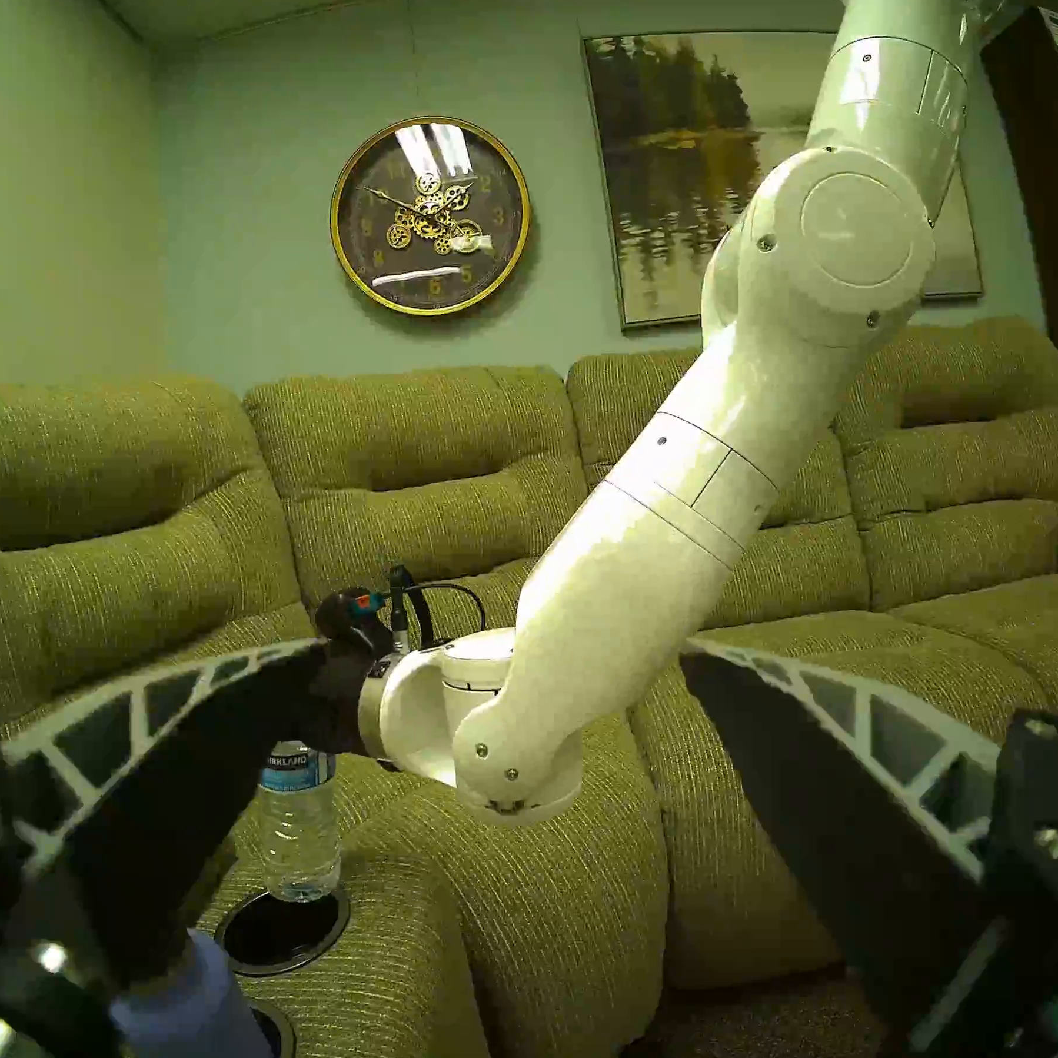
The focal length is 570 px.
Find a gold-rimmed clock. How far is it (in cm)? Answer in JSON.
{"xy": [431, 214], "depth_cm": 165.7}
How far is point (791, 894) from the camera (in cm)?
65.5
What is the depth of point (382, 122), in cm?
167.9
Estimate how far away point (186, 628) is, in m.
0.84
